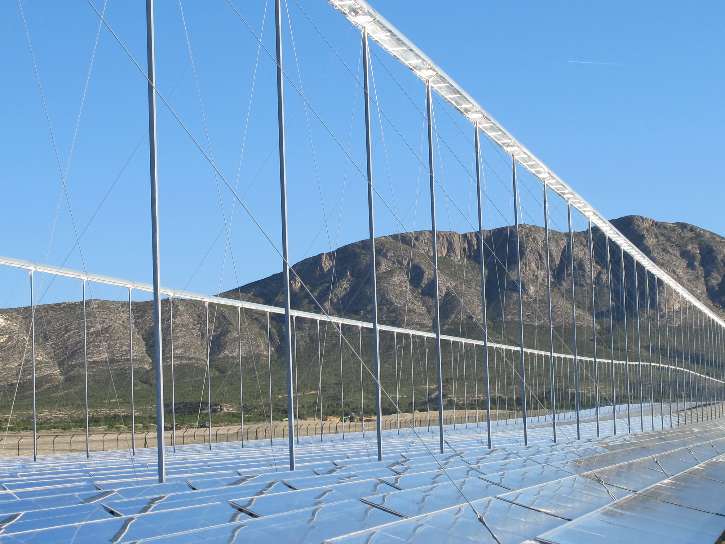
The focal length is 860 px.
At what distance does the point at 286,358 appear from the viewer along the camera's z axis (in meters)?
16.4

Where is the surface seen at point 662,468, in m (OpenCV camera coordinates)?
(5.12, 3.35, 14.62)

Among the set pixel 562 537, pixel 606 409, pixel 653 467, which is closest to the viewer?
pixel 562 537

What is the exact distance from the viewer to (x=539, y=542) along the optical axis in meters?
6.72

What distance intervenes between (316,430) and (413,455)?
29665 millimetres

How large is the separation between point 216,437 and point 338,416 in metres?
28.8

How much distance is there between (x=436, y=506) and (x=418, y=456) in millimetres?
10739

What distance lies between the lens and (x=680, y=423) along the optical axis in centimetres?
5022

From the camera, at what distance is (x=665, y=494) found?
34.6 ft

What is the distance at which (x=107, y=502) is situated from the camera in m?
10.5

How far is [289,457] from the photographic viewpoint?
55.6 feet

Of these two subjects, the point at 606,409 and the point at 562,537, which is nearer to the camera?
the point at 562,537

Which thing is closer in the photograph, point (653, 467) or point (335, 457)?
point (653, 467)

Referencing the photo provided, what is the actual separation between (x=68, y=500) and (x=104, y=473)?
663cm

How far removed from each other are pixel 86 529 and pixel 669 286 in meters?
62.4

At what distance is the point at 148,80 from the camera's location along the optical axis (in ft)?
47.8

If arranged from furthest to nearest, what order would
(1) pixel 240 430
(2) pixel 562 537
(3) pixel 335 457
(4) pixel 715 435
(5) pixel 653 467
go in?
1. (1) pixel 240 430
2. (4) pixel 715 435
3. (3) pixel 335 457
4. (5) pixel 653 467
5. (2) pixel 562 537

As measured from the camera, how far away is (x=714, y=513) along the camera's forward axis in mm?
9311

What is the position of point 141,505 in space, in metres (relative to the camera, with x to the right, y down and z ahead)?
(-2.58, 2.72, 9.90)

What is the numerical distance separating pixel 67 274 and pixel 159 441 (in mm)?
18782

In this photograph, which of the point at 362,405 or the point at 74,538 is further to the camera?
the point at 362,405

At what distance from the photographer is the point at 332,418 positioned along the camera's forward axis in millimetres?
73781

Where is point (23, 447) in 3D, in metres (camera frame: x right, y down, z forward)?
(-21.01, 10.87, 52.68)
